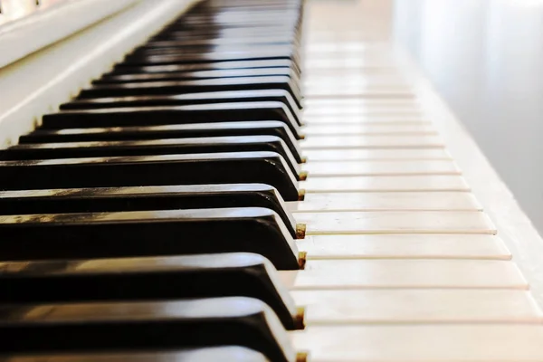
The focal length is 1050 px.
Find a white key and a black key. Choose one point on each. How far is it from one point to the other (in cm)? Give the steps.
White key: pixel (415, 307), depth ~ 23.9 cm
Black key: pixel (166, 132), depth ~ 31.9 cm
Offset across the image ~ 7.8 cm
Depth offset = 31.9 - 23.9 = 8.0 cm
Straight-line distance = sqrt(offset across the image**2 + depth offset**2) = sqrt(7.8**2 + 8.0**2) = 11.2 cm
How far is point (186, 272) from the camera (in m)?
0.231
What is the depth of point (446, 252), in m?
0.262
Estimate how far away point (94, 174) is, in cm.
28.6
